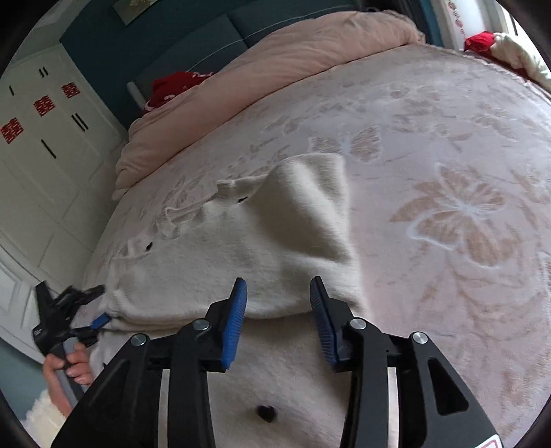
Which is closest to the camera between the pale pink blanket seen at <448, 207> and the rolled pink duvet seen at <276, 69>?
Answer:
pale pink blanket
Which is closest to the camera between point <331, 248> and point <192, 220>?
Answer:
point <331, 248>
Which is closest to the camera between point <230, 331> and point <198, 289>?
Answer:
point <230, 331>
